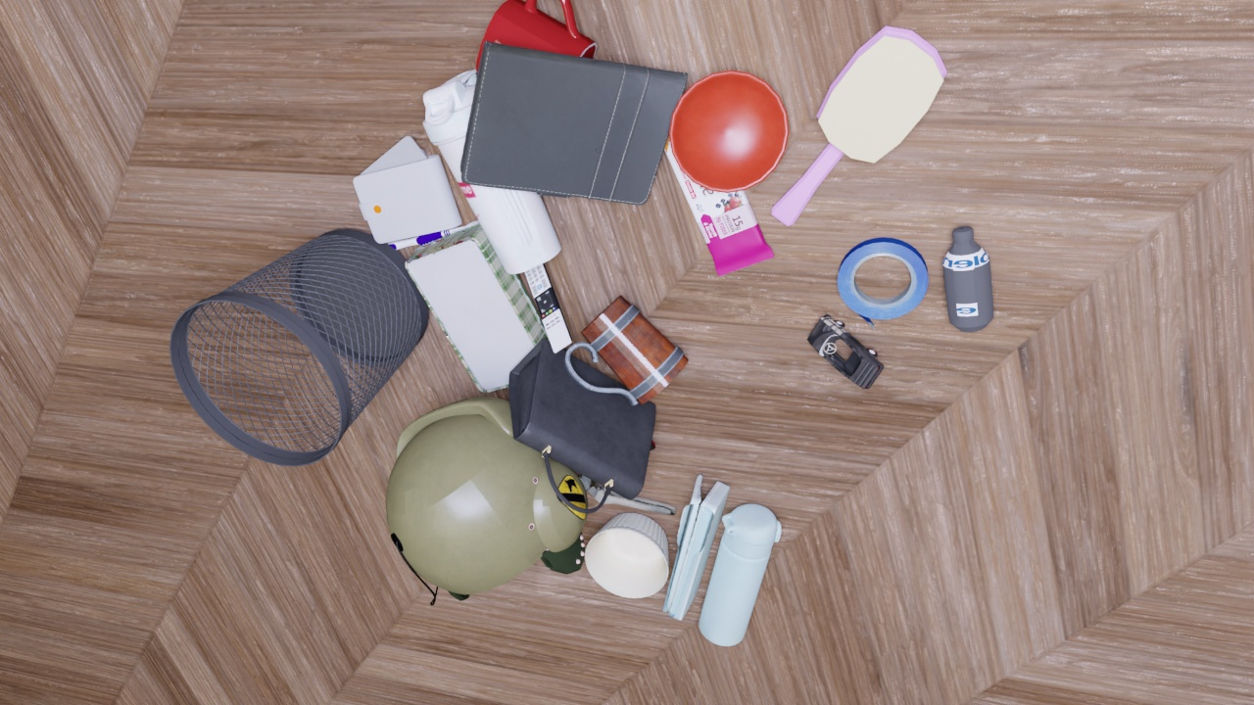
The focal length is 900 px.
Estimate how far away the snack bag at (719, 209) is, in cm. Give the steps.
Edge pixels: (668, 143), (725, 275)
Real span ~ 15.7 cm
Apparent span = sqrt((725 - 668)**2 + (275 - 143)**2) = 144 px
Distance = focal length * real span / apparent span = 900 * 15.7 / 144 = 98.1 cm
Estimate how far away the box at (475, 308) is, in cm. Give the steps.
Edge pixels: (421, 246), (506, 387)
Real span ~ 20.4 cm
Apparent span = sqrt((506 - 421)**2 + (387 - 246)**2) = 165 px
Distance = focal length * real span / apparent span = 900 * 20.4 / 165 = 111.3 cm
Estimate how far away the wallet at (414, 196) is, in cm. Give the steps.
Edge pixels: (404, 137), (436, 232)
Real span ~ 12.1 cm
Apparent span = sqrt((436 - 404)**2 + (232 - 137)**2) = 100 px
Distance = focal length * real span / apparent span = 900 * 12.1 / 100 = 108.9 cm
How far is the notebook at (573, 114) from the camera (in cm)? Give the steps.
Edge pixels: (470, 113), (666, 144)
Real span ~ 20.5 cm
Apparent span = sqrt((666 - 470)**2 + (144 - 113)**2) = 198 px
Distance = focal length * real span / apparent span = 900 * 20.5 / 198 = 93.2 cm
